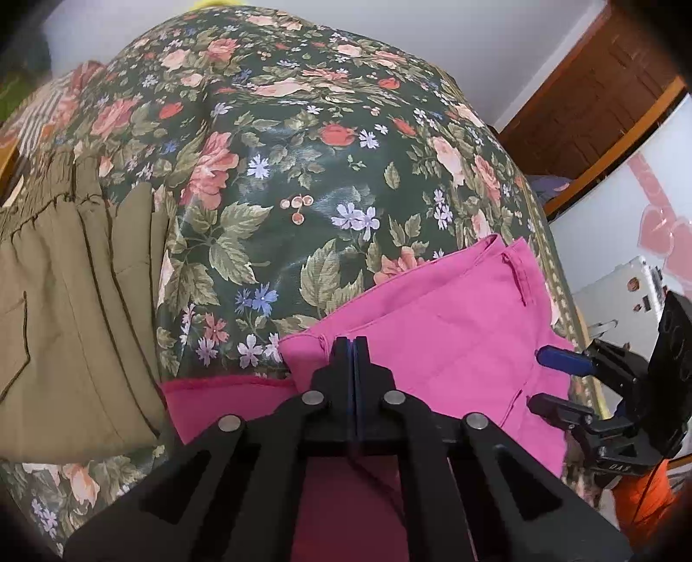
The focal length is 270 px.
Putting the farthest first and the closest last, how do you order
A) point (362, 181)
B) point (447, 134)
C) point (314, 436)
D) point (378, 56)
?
point (378, 56)
point (447, 134)
point (362, 181)
point (314, 436)

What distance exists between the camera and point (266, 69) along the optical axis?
22.3cm

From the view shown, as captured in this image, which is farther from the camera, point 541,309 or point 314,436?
point 541,309

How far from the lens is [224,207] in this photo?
13.6 centimetres

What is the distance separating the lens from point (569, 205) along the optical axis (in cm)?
89.6

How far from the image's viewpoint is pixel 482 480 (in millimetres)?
44

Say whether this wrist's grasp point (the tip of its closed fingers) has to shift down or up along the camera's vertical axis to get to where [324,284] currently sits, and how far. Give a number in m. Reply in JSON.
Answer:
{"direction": "up", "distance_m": 0.032}

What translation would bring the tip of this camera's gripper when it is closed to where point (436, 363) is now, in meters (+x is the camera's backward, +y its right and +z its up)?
(0.000, 0.048, -0.010)

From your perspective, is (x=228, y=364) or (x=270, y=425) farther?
(x=228, y=364)

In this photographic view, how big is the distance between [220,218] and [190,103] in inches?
7.52

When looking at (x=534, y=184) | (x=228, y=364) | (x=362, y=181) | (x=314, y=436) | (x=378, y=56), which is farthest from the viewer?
(x=534, y=184)

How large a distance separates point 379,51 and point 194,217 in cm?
40.5

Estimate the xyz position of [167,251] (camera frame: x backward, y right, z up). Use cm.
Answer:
(-11.7, -9.5, 1.5)

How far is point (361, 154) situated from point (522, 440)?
0.220 meters

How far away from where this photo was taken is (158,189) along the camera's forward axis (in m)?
0.145

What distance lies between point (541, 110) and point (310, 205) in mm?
2195

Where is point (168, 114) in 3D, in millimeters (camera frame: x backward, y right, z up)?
(-191, -186, 172)

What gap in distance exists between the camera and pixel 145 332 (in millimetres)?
106

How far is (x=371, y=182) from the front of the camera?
6.31 inches

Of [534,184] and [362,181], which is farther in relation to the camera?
[534,184]

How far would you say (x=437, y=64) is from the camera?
3.745 ft

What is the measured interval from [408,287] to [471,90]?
1981mm

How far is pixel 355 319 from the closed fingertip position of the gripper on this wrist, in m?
0.016

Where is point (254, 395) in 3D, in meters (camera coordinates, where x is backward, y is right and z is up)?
(-0.108, -0.042, -0.053)

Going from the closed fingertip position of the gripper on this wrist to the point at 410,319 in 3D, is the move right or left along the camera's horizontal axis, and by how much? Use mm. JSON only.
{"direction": "right", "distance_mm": 35}

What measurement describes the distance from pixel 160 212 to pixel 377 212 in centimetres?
14.0

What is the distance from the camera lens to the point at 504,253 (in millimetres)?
176
